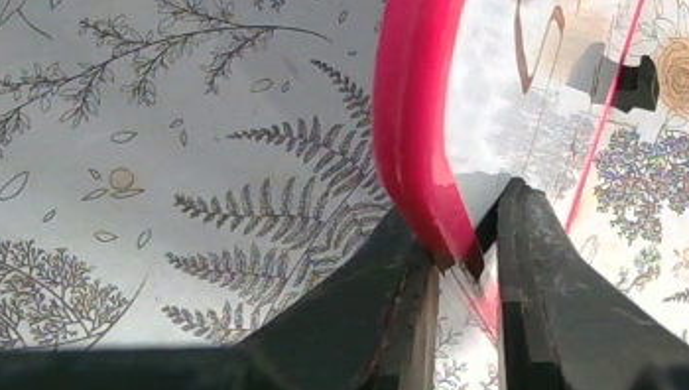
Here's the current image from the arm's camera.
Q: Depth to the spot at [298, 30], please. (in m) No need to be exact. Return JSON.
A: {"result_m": 0.32}
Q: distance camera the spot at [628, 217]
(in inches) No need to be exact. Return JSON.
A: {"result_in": 16}
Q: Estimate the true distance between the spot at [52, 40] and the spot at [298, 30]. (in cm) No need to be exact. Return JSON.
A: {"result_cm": 8}
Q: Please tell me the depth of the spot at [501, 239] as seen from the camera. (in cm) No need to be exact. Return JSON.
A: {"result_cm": 12}
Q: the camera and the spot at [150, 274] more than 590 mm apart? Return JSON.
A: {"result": false}
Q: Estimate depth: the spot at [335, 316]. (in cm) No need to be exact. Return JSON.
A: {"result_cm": 9}
